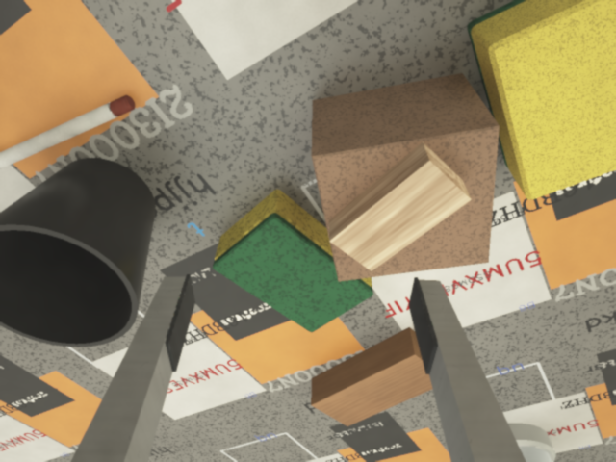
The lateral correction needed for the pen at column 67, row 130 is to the left.
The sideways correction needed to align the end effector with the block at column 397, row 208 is 4.0 cm to the right.
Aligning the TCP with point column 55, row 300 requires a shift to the left.
